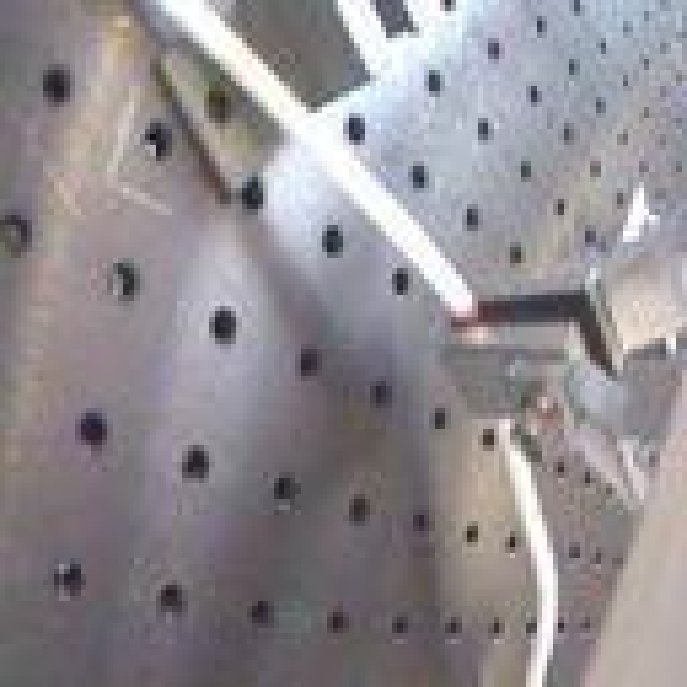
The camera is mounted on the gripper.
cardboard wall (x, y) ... not in view
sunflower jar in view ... no
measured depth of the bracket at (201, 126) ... 11.7cm
